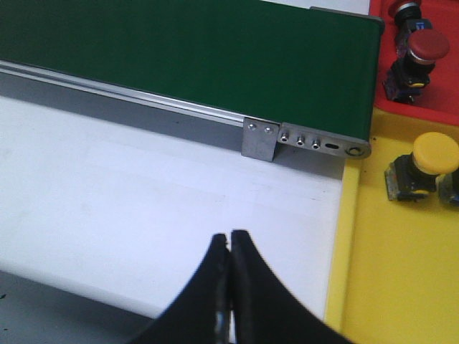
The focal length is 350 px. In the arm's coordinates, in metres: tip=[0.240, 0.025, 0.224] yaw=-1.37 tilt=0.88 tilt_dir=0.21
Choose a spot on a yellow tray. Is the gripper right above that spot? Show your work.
Yellow tray: pixel (380, 287)
Where the gripper would land: (239, 325)
Error right in the image ≈ 0.124 m
Error up in the image ≈ 0.029 m
Image right, in the arm's axes = (cos(yaw), sin(yaw)) = (cos(-1.37), sin(-1.37)) = (0.199, -0.980)
Image up, in the arm's axes = (-sin(yaw), cos(yaw)) = (0.980, 0.199)
Move = error right * image right + error up * image up = 0.124 * (0.199, -0.980) + 0.029 * (0.980, 0.199) = (0.053, -0.116) m
New position = tip + move = (0.240, 0.025) + (0.053, -0.116) = (0.293, -0.091) m
Length of the move = sqrt(0.053^2 + (-0.116)^2) = 0.128 m
Lined up (within 0.02 m)? 0.128 >= 0.02, so no
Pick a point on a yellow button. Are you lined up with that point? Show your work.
Yellow button: pixel (437, 152)
Where the gripper would land: (239, 325)
Error right in the image ≈ 0.164 m
Error up in the image ≈ 0.119 m
Image right, in the arm's axes = (cos(yaw), sin(yaw)) = (cos(-1.37), sin(-1.37)) = (0.199, -0.980)
Image up, in the arm's axes = (-sin(yaw), cos(yaw)) = (0.980, 0.199)
Move = error right * image right + error up * image up = 0.164 * (0.199, -0.980) + 0.119 * (0.980, 0.199) = (0.149, -0.137) m
New position = tip + move = (0.240, 0.025) + (0.149, -0.137) = (0.389, -0.112) m
Length of the move = sqrt(0.149^2 + (-0.137)^2) = 0.202 m
Lined up (within 0.02 m)? 0.202 >= 0.02, so no
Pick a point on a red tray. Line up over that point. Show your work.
Red tray: pixel (430, 107)
Where the gripper would land: (239, 325)
Error right in the image ≈ 0.220 m
Error up in the image ≈ 0.219 m
Image right, in the arm's axes = (cos(yaw), sin(yaw)) = (cos(-1.37), sin(-1.37)) = (0.199, -0.980)
Image up, in the arm's axes = (-sin(yaw), cos(yaw)) = (0.980, 0.199)
Move = error right * image right + error up * image up = 0.220 * (0.199, -0.980) + 0.219 * (0.980, 0.199) = (0.258, -0.172) m
New position = tip + move = (0.240, 0.025) + (0.258, -0.172) = (0.498, -0.147) m
Length of the move = sqrt(0.258^2 + (-0.172)^2) = 0.310 m
Lined up before the move (within 0.02 m)? 0.310 >= 0.02, so no
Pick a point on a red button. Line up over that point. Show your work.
Red button: pixel (428, 44)
Where the gripper would land: (239, 325)
Error right in the image ≈ 0.189 m
Error up in the image ≈ 0.236 m
Image right, in the arm's axes = (cos(yaw), sin(yaw)) = (cos(-1.37), sin(-1.37)) = (0.199, -0.980)
Image up, in the arm's axes = (-sin(yaw), cos(yaw)) = (0.980, 0.199)
Move = error right * image right + error up * image up = 0.189 * (0.199, -0.980) + 0.236 * (0.980, 0.199) = (0.269, -0.138) m
New position = tip + move = (0.240, 0.025) + (0.269, -0.138) = (0.509, -0.113) m
Length of the move = sqrt(0.269^2 + (-0.138)^2) = 0.302 m
Lined up before the move (within 0.02 m)? 0.302 >= 0.02, so no
